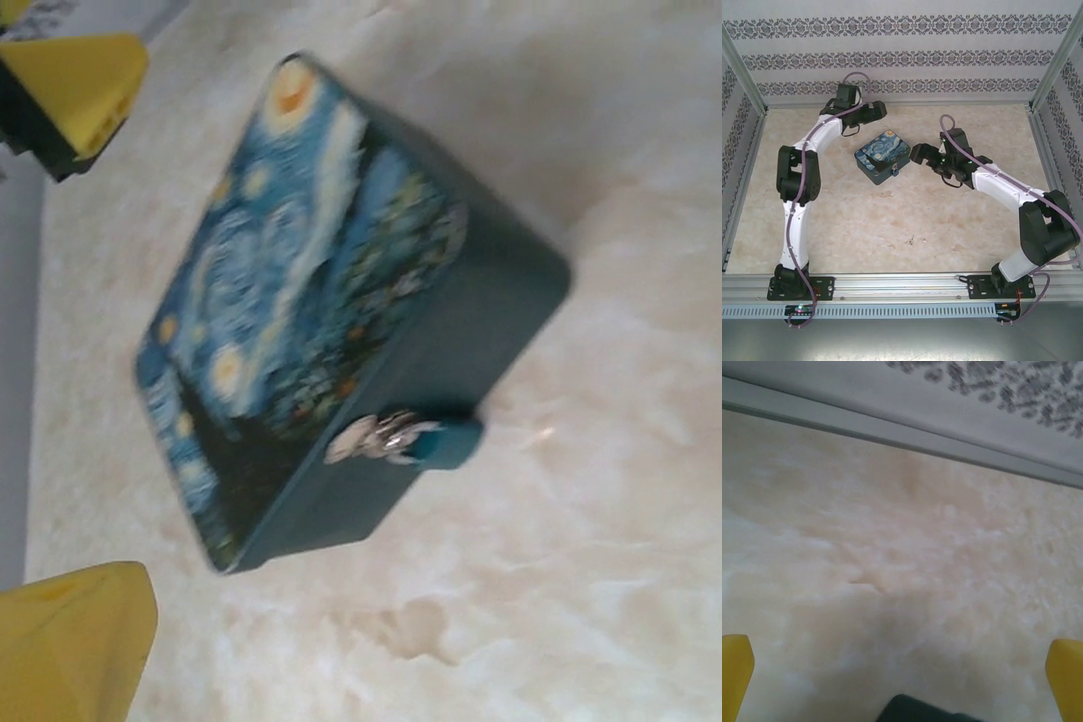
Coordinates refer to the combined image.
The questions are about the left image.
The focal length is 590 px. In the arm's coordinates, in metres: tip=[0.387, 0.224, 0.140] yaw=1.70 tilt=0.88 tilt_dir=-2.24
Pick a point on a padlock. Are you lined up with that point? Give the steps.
Padlock: pixel (445, 439)
Where the gripper would land, going straight down: (700, 517)
Offset right in the picture ~ -0.088 m
Offset up in the picture ~ 0.027 m
Picture right, in the arm's axes = (cos(yaw), sin(yaw)) = (cos(1.70), sin(1.70)) = (-0.129, 0.992)
Picture up, in the arm's axes = (-sin(yaw), cos(yaw)) = (-0.992, -0.129)
Move = offset right * picture right + offset up * picture up = -0.088 * (-0.129, 0.992) + 0.027 * (-0.992, -0.129) = (-0.015, -0.091) m
Goal = tip + move = (0.387, 0.224) + (-0.015, -0.091) = (0.372, 0.133) m
Length of the move = sqrt((-0.015)**2 + (-0.091)**2) = 0.092 m
Lined up (within 0.02 m)? 0.092 >= 0.02, so no
